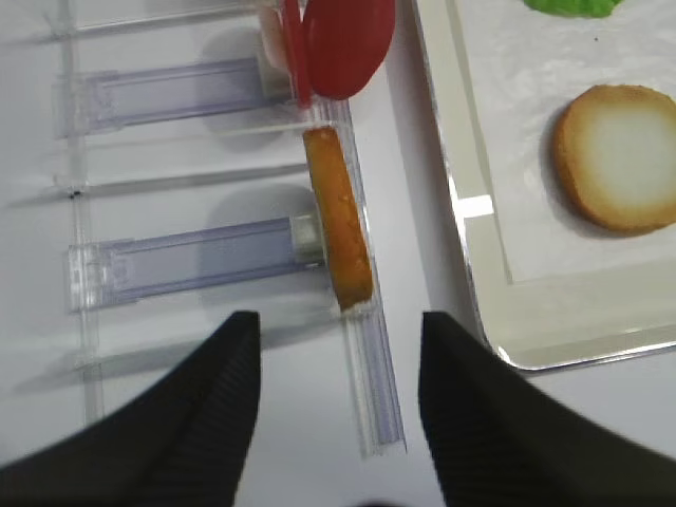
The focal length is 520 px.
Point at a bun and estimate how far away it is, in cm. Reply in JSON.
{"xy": [614, 142], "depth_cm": 33.1}
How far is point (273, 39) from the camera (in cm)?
29.1
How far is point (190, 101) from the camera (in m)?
0.346
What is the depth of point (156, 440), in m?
0.066
